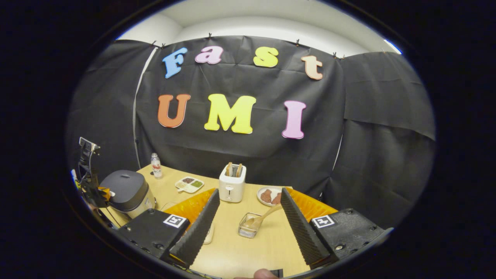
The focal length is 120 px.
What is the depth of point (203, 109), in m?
0.871
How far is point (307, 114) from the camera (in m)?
0.860
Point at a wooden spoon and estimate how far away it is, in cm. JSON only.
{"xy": [264, 217], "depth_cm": 36.8}
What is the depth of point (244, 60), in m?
0.819
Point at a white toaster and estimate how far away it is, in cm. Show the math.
Location: (232, 186)
Endpoints: (219, 181), (244, 184)
Span in pixels = √((244 − 219)² + (184 − 181)²) = 25 px
True span ≈ 12.0 cm
Distance = focal length × true span ÷ span in pixels = 120 × 12.0 ÷ 25 = 57.6 cm
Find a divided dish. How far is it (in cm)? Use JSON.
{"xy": [190, 183], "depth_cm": 68.4}
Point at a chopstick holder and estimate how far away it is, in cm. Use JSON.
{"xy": [248, 227], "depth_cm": 35.1}
